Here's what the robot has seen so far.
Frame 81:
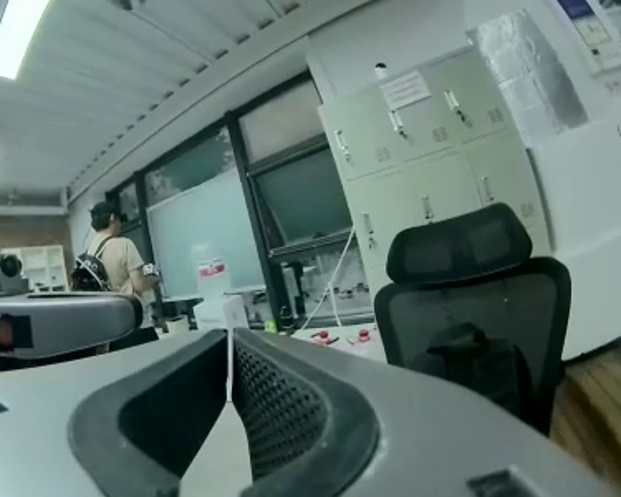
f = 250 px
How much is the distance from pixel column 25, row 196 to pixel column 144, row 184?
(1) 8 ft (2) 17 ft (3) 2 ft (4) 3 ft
(1)
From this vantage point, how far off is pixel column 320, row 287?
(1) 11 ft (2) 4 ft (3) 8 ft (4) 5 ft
(3)
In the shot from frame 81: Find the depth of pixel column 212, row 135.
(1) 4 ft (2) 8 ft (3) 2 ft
(2)
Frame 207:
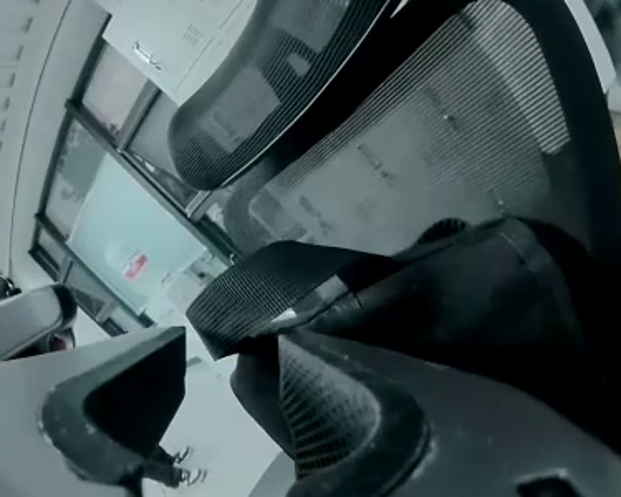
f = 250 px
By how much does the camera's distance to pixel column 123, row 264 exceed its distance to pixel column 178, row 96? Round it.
2 ft
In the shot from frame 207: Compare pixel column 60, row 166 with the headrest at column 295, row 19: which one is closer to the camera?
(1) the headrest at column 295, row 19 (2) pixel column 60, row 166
(1)
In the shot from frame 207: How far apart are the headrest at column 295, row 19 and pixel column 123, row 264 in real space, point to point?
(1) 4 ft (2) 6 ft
(2)
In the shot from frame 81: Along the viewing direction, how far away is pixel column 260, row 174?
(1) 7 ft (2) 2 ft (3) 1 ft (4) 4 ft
(1)
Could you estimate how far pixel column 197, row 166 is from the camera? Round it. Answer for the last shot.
1 ft
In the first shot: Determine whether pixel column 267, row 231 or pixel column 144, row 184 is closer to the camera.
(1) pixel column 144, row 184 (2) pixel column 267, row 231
(2)
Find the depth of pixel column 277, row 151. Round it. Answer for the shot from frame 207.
1 ft
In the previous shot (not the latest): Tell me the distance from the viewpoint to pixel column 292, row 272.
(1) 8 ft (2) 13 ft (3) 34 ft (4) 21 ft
(1)
